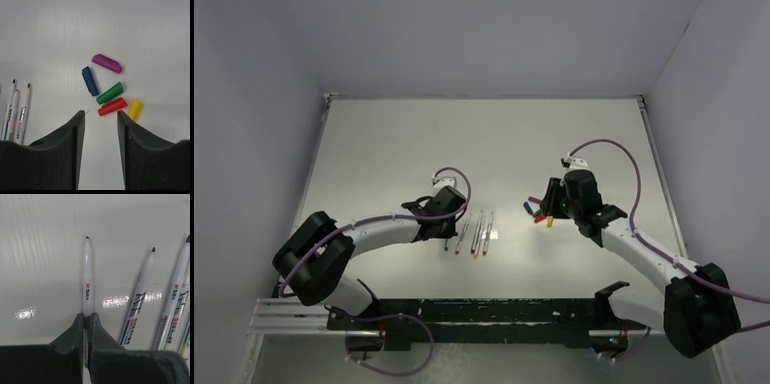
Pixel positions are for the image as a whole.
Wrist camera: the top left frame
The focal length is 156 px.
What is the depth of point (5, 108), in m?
0.264
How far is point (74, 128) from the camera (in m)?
0.098
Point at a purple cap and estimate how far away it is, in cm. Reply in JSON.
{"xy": [107, 63], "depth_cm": 20.7}
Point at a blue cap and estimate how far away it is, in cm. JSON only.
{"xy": [89, 81], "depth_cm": 21.6}
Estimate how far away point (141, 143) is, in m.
0.072
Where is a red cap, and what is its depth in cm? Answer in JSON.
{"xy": [112, 106], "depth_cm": 21.1}
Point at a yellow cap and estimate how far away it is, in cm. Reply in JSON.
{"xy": [134, 109], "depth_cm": 20.3}
